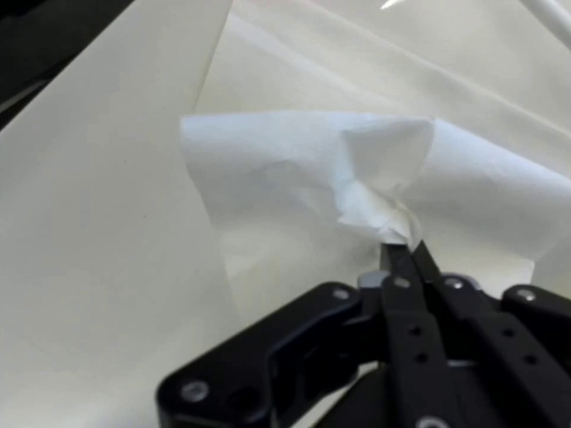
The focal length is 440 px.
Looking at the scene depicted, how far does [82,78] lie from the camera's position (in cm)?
22.9

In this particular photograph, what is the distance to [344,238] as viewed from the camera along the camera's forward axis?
0.543ft

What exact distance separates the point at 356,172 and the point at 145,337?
19.3cm

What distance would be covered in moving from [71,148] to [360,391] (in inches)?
8.29

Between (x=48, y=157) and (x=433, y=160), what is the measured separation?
0.198 metres

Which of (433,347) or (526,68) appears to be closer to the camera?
(433,347)

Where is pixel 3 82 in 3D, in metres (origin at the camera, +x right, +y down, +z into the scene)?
(-0.192, -0.090, 0.317)

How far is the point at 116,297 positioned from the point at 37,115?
110mm

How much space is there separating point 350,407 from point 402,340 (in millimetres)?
18

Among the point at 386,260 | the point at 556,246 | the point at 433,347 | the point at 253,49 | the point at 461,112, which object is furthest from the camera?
the point at 556,246

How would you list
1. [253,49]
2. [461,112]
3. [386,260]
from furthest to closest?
[461,112], [253,49], [386,260]

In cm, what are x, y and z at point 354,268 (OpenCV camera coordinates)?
(2.7, 2.2, 17.0)

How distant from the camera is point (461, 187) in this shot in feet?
0.498

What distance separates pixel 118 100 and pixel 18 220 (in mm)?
87

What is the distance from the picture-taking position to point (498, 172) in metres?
0.147

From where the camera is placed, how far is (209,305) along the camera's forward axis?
28.0 cm

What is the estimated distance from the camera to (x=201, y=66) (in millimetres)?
232

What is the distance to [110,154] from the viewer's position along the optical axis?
0.797ft

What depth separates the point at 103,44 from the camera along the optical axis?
22.5 centimetres

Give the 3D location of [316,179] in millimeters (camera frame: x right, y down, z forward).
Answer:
(11, -12, 157)

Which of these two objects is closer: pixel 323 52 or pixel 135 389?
pixel 323 52

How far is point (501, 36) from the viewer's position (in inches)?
9.55

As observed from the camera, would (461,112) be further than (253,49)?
Yes
